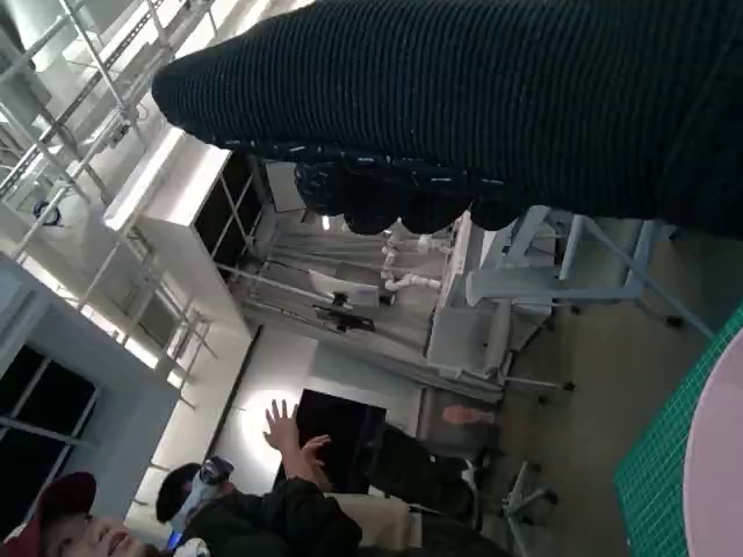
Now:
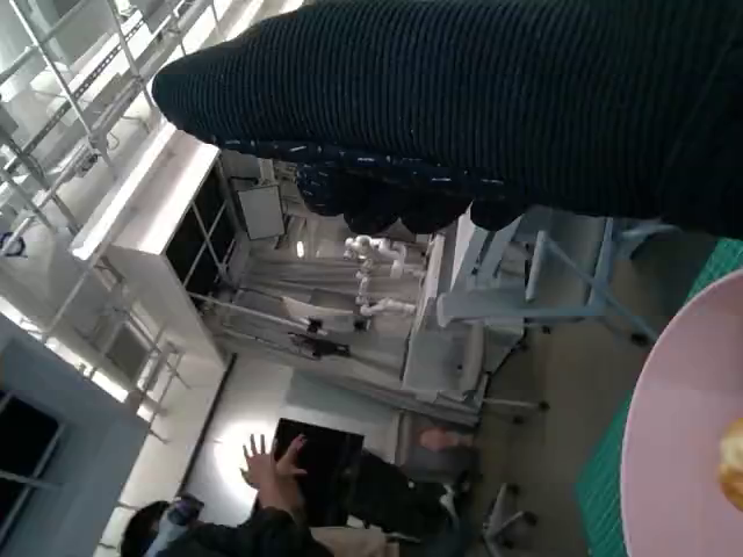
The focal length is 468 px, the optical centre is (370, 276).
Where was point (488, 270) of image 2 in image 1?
[519, 248]
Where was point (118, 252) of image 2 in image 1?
[149, 223]
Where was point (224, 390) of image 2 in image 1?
[250, 360]
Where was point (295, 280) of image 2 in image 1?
[320, 253]
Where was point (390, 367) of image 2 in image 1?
[414, 342]
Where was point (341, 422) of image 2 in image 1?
[364, 395]
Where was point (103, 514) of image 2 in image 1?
[138, 473]
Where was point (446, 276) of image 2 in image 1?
[474, 253]
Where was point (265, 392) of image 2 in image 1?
[289, 363]
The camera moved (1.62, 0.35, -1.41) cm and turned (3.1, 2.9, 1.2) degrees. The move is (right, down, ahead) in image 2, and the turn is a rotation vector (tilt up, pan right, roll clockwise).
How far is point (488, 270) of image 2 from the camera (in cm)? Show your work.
Match in image 1: (519, 248)
Lens distortion: small
Corrected for the turn = (519, 248) rotated by (-3.1, -2.9, -1.2) degrees = (493, 271)
Parallax in x = 493 - 488 = 5 px, too small to triangulate
Estimated depth ≈ 176.2 cm
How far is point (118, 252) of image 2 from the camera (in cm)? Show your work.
Match in image 1: (149, 223)
Lens distortion: small
Corrected for the turn = (149, 223) rotated by (-3.1, -2.9, -1.2) degrees = (120, 252)
Parallax in x = 120 - 118 = 2 px, too small to triangulate
Estimated depth ≈ 303.6 cm
